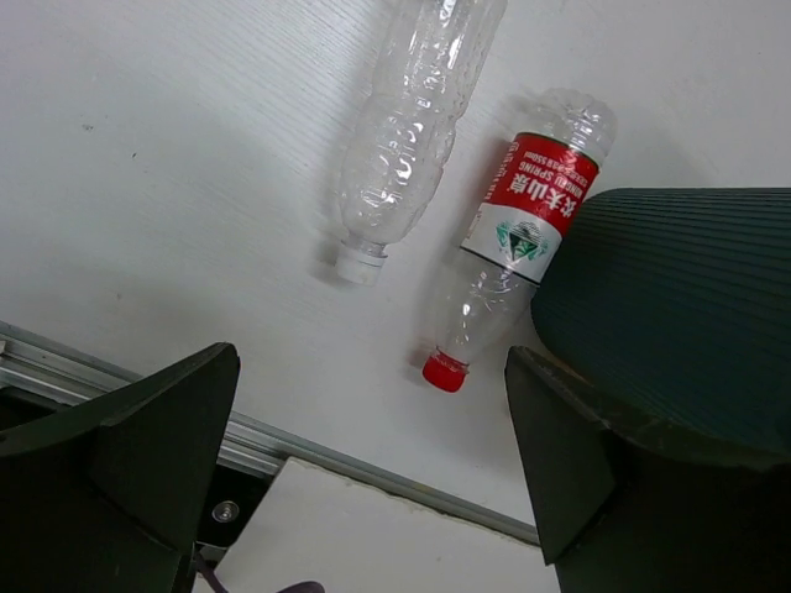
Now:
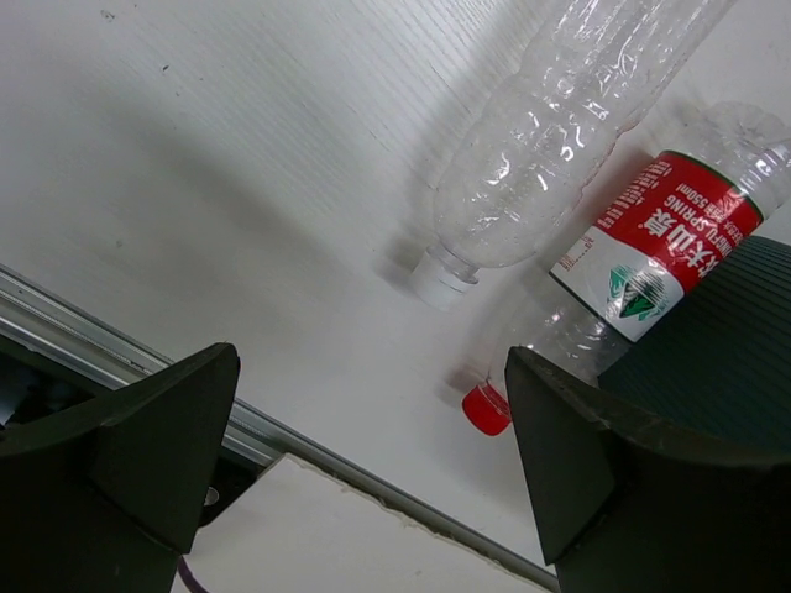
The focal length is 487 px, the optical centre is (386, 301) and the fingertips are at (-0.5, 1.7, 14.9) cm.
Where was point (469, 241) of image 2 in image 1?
[371, 225]
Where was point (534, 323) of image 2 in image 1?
[462, 290]
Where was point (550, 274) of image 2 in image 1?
[461, 248]
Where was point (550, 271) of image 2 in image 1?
[460, 245]
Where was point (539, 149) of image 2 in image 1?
[402, 144]
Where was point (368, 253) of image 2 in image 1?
[303, 261]
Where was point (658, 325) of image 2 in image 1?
[552, 264]
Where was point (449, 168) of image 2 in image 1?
[344, 175]
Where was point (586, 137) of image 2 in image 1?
[431, 127]
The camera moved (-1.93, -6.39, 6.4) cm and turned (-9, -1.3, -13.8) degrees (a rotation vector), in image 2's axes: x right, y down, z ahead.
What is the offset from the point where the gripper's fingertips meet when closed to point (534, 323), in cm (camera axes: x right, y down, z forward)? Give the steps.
In image 1: (462, 290)
Lens distortion: small
Without the rotation = (462, 290) rotated by (9, 1.3, 13.8) degrees = (484, 233)
Shift in y = 233 - 323 = -90 px
Pixels from centre = 233 - 301 = -68 px
Depth = (focal length * move down - pixels from centre * move ahead) / shift = (487 * (-6.39) - (-68) * 6.4) / (-90) = (-3111.93 - (-435.2)) / (-90) = -2676.73 / (-90) = 29.7 cm
Right of the camera = (x - centre x) * depth / focal length = (534 - 386) * 29.7 / 487 = 9.0 cm
Down from the camera = (y - centre y) * depth / focal length = (323 - 301) * 29.7 / 487 = 1.3 cm
From the fingertips = (right, down, depth) - fingertips = (9.0, 1.3, 29.7) - (-0.5, 1.7, 14.9) = (9.5, -0.4, 14.8) cm
Is that point where the fingertips would close? no
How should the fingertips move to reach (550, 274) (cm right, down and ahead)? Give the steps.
In image 1: (461, 248)
Lens distortion: small
Without the rotation = (461, 248) rotated by (9, 1.3, 13.8) degrees = (495, 191)
Shift in y = 191 - 274 = -83 px
Pixels from centre = 191 - 301 = -110 px
Depth = (focal length * move down - pixels from centre * move ahead) / shift = (487 * (-6.39) - (-110) * 6.4) / (-83) = (-3111.93 - (-704)) / (-83) = -2407.93 / (-83) = 29.0 cm
Right of the camera = (x - centre x) * depth / focal length = (550 - 386) * 29.0 / 487 = 9.8 cm
Down from the camera = (y - centre y) * depth / focal length = (274 - 301) * 29.0 / 487 = -1.6 cm
From the fingertips = (right, down, depth) - fingertips = (9.8, -1.6, 29.0) - (-0.5, 1.7, 14.9) = (10.3, -3.3, 14.1) cm
Is that point where the fingertips would close? no
